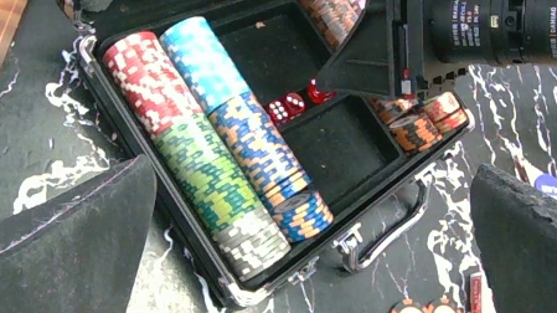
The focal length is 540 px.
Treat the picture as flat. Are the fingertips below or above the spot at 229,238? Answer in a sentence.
The fingertips appear above the spot at 229,238 in the picture.
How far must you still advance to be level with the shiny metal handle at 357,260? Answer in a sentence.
In the pointing direction, the distance still to close between the jaws and the shiny metal handle at 357,260 is 93mm.
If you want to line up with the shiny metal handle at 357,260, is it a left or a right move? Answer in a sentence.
To center on the shiny metal handle at 357,260, the arm must translate right.
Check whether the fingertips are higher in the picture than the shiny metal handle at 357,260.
Yes.
